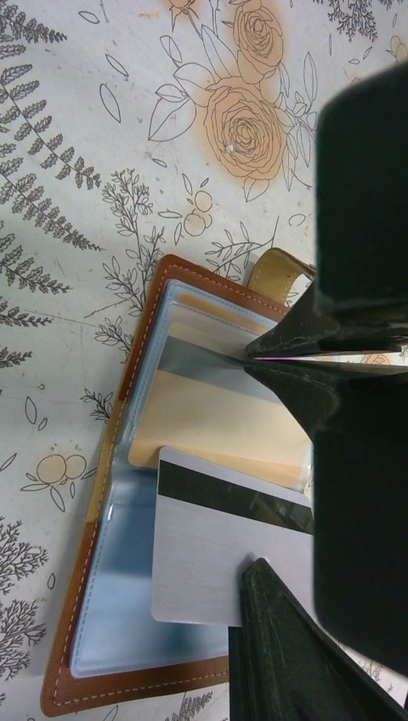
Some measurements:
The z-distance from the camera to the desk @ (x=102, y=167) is 5.0 inches.
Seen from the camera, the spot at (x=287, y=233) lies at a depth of 6.6 inches.
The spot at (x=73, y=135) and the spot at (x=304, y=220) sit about 4.1 inches from each other.
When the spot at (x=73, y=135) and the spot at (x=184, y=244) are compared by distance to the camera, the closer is the spot at (x=73, y=135).
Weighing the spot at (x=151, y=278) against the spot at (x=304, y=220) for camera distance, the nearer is the spot at (x=151, y=278).
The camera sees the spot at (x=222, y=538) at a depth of 5.1 inches.
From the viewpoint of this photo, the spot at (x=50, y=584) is 5.1 inches away.
